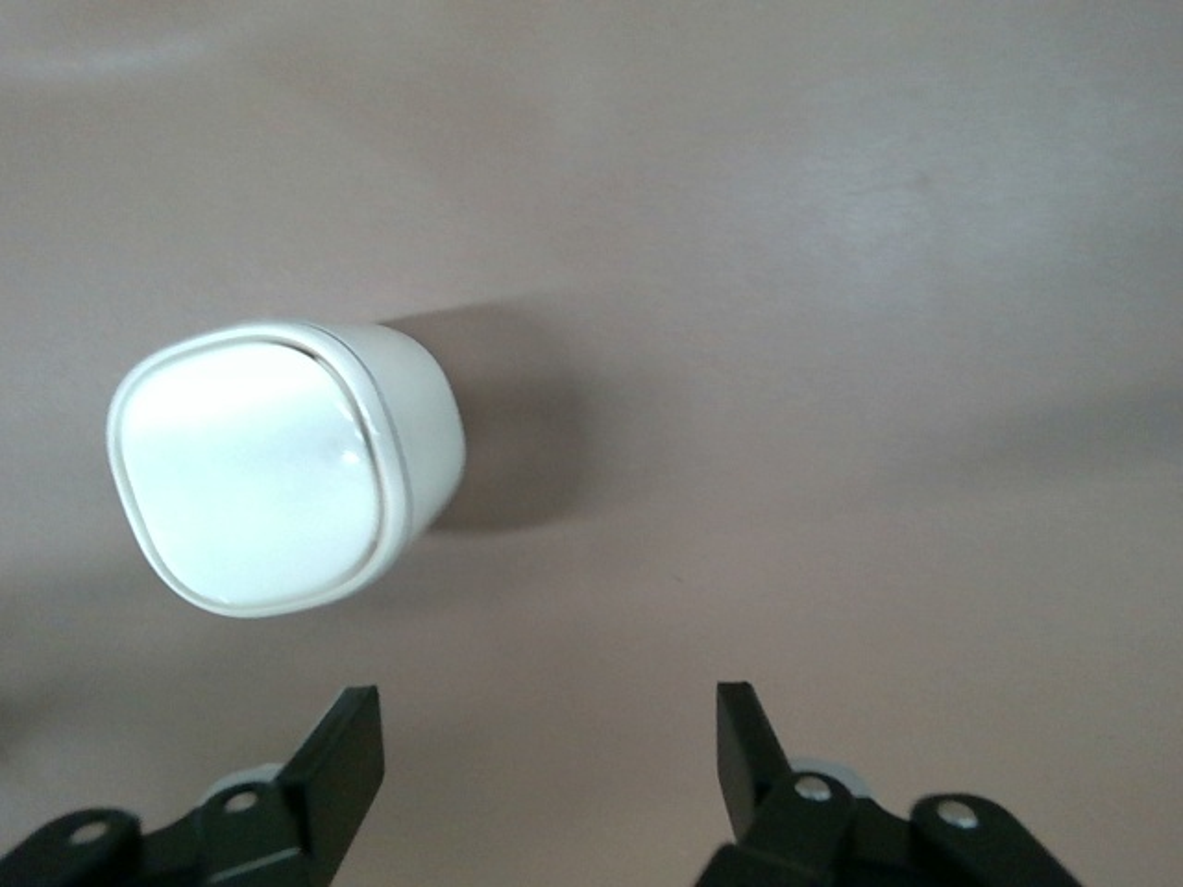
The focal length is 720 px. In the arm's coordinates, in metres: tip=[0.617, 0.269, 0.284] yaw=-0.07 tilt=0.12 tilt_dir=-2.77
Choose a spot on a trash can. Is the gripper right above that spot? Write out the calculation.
Trash can: at (270, 472)
Going straight down, the gripper lands at: (637, 448)
Error right in the picture ≈ -0.151 m
Error up in the picture ≈ 0.015 m (measured in the arm's xy plane; from this camera angle, the point appears below the landing spot)
Picture right, in the arm's axes = (cos(yaw), sin(yaw)) = (cos(-0.07), sin(-0.07)) = (0.998, -0.070)
Picture up, in the arm's axes = (-sin(yaw), cos(yaw)) = (0.070, 0.998)
Move = error right × picture right + error up × picture up = -0.151 × (0.998, -0.070) + 0.015 × (0.070, 0.998) = (-0.150, 0.026) m
Goal = tip + move = (0.617, 0.269) + (-0.150, 0.026) = (0.467, 0.295) m
Length of the move = √((-0.150)² + 0.026²) = 0.152 m
Lined up (within 0.02 m)? 0.152 ≥ 0.02, so no
